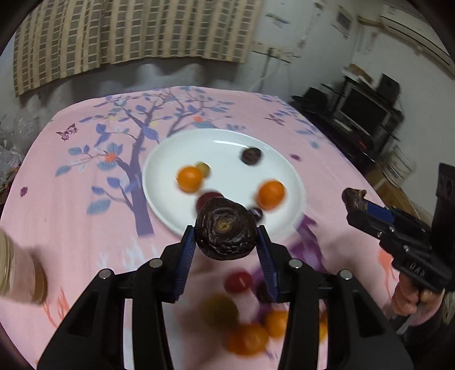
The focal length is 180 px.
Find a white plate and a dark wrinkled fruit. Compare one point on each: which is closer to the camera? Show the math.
White plate: pixel (159, 159), depth ≈ 27.0 cm
Dark wrinkled fruit: pixel (226, 234), depth ≈ 11.0 cm
Compare the depths: 11.0 < 27.0
Closer to the camera: dark wrinkled fruit
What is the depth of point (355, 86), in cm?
98.7
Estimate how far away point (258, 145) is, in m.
0.349
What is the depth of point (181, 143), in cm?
31.1
